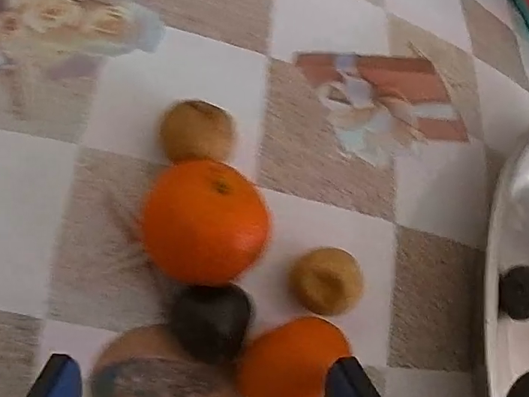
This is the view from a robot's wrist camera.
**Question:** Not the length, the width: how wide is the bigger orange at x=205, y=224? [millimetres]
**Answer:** About 37 mm

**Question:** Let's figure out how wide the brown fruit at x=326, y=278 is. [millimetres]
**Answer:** About 25 mm

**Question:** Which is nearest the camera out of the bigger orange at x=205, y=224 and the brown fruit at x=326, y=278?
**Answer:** The bigger orange

